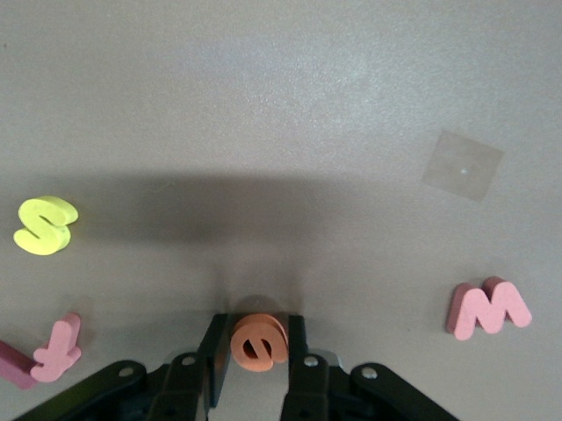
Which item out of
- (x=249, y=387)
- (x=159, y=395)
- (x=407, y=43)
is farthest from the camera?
(x=249, y=387)

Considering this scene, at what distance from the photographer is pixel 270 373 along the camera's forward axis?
167mm

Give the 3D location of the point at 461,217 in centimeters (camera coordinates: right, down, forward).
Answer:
(8.1, 0.2, 15.4)

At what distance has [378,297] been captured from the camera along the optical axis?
0.160 metres

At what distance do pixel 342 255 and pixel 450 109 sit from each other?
79 millimetres

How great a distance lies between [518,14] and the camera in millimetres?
139

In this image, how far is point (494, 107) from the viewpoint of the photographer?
0.145 m

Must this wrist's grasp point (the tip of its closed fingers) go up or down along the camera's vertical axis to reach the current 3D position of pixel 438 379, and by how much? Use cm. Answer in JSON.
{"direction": "down", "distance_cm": 2.4}

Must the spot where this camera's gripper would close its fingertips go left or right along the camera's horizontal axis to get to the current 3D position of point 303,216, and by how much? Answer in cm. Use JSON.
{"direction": "right", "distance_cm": 2.0}

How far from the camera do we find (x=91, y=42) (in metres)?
0.138

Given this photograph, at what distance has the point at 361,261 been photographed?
0.157 m

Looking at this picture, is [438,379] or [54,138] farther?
[438,379]

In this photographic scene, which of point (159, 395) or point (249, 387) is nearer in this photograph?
point (159, 395)

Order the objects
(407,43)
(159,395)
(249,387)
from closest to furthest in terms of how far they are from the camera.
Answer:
1. (159,395)
2. (407,43)
3. (249,387)

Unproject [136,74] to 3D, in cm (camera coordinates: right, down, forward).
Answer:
(-6.1, -5.7, 14.1)

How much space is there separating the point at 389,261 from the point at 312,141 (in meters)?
0.066

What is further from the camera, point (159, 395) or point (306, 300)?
point (306, 300)

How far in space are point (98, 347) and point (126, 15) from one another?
150 millimetres

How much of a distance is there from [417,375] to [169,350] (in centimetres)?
12.3

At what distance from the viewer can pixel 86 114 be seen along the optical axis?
14.3 cm

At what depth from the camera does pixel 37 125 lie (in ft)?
0.471

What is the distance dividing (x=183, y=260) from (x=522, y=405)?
0.610 ft

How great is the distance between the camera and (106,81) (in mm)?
141

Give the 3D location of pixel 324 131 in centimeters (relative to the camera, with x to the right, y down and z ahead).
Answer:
(1.8, -3.5, 14.6)

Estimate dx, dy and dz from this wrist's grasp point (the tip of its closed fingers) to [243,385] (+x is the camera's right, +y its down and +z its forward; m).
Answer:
(-0.009, 0.027, 0.004)

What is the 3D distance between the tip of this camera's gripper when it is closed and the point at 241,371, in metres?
0.022

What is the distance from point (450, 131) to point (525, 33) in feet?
0.159
